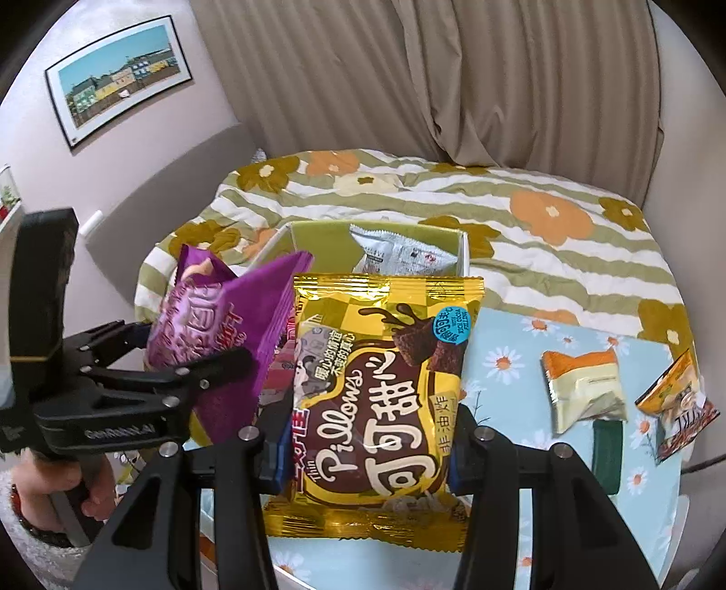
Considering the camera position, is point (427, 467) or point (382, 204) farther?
point (382, 204)

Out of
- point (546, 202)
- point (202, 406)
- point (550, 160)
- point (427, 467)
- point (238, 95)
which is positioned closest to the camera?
point (427, 467)

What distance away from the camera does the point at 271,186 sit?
1.077 m

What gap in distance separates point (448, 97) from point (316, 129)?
2.425 ft

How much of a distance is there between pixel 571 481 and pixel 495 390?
0.904 feet

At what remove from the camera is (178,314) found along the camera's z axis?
0.432ft

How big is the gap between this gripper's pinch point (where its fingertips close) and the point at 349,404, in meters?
0.044

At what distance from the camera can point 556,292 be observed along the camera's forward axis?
0.574 meters

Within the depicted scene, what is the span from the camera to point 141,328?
155 millimetres

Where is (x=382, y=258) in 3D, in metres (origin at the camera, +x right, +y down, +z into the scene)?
(0.021, -0.056, 0.306)

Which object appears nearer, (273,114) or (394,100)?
(394,100)

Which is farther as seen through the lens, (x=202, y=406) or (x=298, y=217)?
(x=298, y=217)

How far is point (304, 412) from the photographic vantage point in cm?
8.5

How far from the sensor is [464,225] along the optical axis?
77.1 centimetres

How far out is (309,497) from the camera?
0.247 ft

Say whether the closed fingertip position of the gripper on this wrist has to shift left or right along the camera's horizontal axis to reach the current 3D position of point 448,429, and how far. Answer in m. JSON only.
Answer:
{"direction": "right", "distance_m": 0.025}

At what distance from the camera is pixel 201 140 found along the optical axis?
1078mm

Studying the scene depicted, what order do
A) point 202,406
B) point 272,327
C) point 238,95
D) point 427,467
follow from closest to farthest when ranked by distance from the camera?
1. point 427,467
2. point 202,406
3. point 272,327
4. point 238,95

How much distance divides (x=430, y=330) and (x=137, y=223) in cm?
131.5

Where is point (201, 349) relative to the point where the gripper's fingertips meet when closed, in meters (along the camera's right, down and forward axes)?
(-0.089, -0.015, 0.003)

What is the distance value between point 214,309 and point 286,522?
11.3 centimetres

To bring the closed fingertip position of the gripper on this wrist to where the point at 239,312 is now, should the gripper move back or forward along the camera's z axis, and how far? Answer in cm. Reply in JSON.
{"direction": "forward", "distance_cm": 2.1}

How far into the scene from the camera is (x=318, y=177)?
1095mm

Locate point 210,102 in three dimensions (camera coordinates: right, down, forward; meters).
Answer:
(-0.848, -1.145, 1.049)

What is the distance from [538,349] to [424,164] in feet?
3.419

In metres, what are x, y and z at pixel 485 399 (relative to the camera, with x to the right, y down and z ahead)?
(0.145, 0.107, 0.297)

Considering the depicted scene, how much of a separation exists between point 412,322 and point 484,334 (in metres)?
0.289
